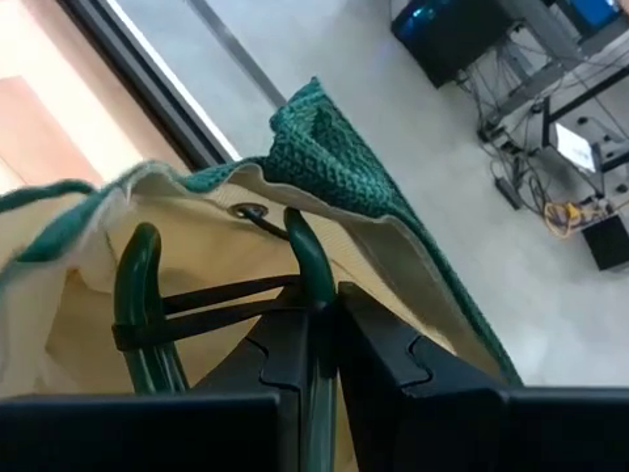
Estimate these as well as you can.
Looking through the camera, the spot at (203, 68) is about 153 cm away.
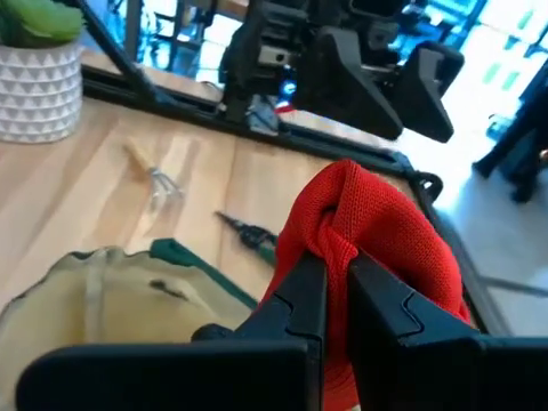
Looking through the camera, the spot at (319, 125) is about 79 cm away.
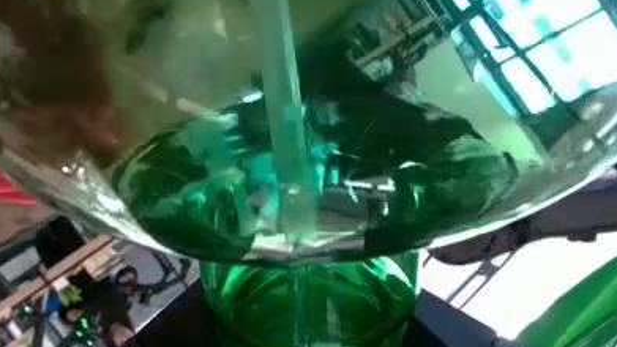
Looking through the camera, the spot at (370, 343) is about 8 cm away.
